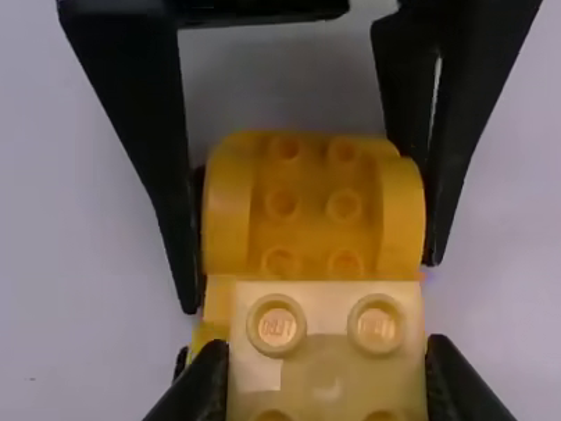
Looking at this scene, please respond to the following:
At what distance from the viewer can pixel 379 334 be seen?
9.0 cm

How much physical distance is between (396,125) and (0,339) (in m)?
0.117

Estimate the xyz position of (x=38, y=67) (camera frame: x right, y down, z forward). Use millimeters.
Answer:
(-79, -47, 182)

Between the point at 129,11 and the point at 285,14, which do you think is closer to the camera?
the point at 129,11

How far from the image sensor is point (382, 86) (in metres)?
0.151

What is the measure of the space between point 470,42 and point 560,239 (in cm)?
9.1

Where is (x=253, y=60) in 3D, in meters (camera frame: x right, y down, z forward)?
(-0.009, -0.052, 0.188)

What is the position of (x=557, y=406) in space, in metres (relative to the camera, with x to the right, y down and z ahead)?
(0.076, 0.054, 0.147)

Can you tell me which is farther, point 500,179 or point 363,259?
point 500,179

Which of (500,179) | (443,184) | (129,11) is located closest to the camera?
(129,11)

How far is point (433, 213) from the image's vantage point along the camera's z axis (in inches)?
5.13

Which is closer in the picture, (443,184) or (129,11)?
(129,11)

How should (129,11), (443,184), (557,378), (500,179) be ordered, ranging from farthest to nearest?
(500,179) → (557,378) → (443,184) → (129,11)

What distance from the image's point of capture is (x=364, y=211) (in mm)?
111

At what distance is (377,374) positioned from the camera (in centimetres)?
8.8

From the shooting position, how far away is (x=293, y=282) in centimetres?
9.5

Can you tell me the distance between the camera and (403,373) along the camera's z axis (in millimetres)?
88

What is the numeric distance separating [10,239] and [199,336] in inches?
3.20

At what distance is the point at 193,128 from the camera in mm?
176

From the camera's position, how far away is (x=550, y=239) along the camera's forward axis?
0.166 metres

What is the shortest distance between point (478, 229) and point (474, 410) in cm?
10.8

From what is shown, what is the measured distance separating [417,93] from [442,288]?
0.060 m

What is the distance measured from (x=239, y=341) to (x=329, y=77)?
11.8 centimetres
